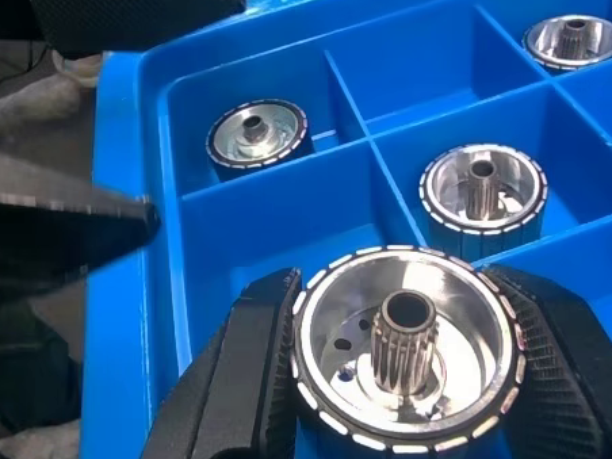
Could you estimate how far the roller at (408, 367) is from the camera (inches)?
3.1 inches, roughly.

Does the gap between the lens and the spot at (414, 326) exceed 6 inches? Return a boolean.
False

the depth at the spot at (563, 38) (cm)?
The spot at (563, 38) sits about 17.1 centimeters away.

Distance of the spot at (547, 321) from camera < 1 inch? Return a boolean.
False

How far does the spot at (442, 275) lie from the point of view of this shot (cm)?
9.0 centimeters from the camera.

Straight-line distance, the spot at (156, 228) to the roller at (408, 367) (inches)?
My estimate is 1.7 inches.

